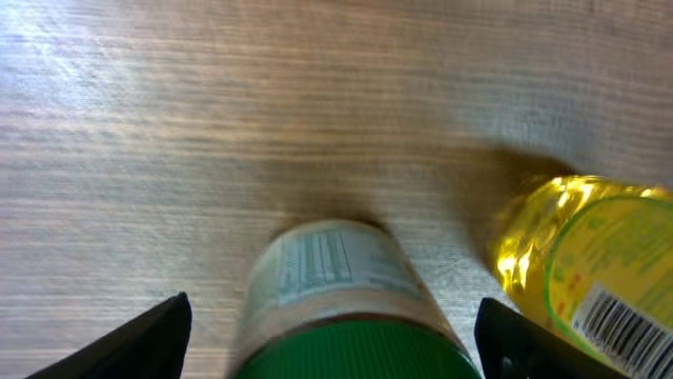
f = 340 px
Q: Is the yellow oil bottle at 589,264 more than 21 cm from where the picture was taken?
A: No.
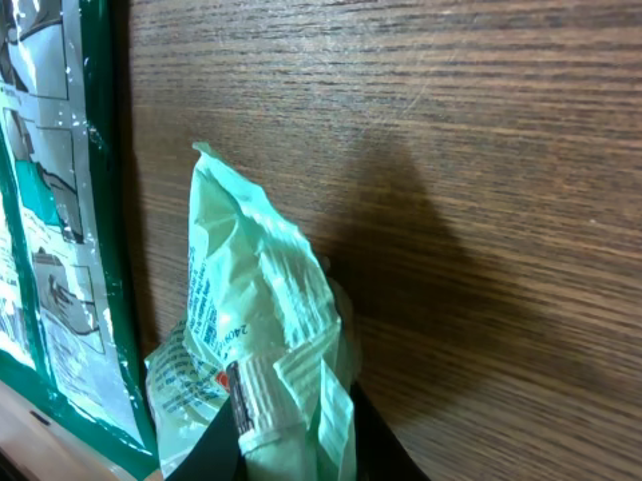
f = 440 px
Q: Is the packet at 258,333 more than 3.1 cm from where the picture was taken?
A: Yes.
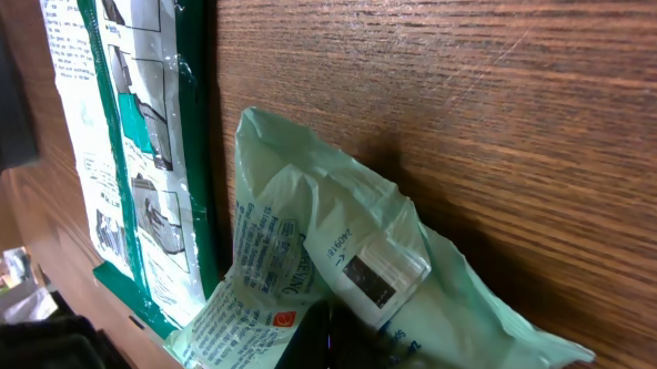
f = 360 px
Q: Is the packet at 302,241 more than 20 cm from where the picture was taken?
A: No.
